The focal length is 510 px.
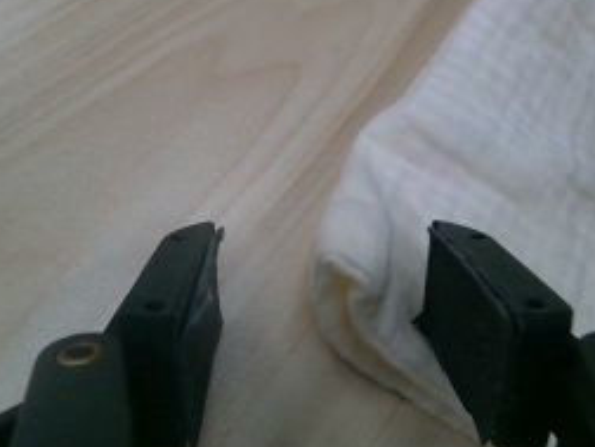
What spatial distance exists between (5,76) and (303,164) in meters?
0.076

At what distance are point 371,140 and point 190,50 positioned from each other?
0.057 m

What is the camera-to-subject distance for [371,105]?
0.144 m

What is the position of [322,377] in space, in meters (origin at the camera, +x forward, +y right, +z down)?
(0.107, 0.005, 0.032)

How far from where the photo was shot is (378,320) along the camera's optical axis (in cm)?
9.7

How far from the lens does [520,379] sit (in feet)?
0.230

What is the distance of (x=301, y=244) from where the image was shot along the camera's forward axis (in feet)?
0.392

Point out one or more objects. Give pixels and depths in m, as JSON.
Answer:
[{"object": "cloth", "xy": [376, 289], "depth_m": 0.092}]

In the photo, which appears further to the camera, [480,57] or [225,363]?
[480,57]

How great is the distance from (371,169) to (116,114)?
0.063m

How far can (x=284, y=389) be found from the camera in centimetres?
10.4

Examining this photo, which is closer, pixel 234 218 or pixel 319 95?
pixel 234 218

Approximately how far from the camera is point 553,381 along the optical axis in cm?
7.1

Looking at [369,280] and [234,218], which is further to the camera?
[234,218]

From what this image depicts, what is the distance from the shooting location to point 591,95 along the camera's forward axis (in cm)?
15.9

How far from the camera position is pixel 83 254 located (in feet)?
0.348

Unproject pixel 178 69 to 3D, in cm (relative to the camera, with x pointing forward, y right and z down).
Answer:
(13.3, -3.1, -4.0)

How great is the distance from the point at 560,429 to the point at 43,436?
65mm
